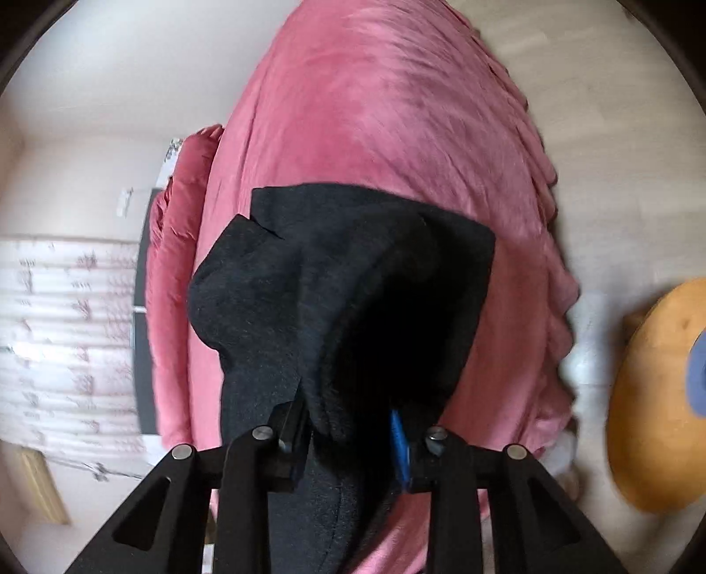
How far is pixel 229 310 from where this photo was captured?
0.152 meters

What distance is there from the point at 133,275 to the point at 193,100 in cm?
132.5

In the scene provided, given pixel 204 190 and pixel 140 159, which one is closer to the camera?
pixel 204 190

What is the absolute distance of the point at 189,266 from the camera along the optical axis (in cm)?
89.5

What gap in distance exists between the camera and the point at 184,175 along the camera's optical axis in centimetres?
86.7

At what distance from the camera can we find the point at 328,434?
9.1 centimetres

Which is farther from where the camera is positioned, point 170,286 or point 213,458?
point 170,286

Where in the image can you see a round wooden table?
(653, 398)

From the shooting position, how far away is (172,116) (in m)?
1.345

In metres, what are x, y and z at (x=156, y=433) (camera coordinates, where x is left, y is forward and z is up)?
(1.423, 1.514, -0.948)

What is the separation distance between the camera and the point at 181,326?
34.73 inches

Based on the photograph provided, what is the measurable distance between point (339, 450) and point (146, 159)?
2594 mm

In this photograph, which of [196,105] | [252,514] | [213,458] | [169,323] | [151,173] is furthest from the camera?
[151,173]

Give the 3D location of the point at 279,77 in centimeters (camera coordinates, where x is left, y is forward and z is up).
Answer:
(9.8, 28.6, 33.9)

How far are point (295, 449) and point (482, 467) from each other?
5.9cm

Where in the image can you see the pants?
[353,274]

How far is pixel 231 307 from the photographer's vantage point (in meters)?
0.152

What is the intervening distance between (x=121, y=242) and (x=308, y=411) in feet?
7.349

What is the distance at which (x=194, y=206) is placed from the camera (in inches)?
35.01
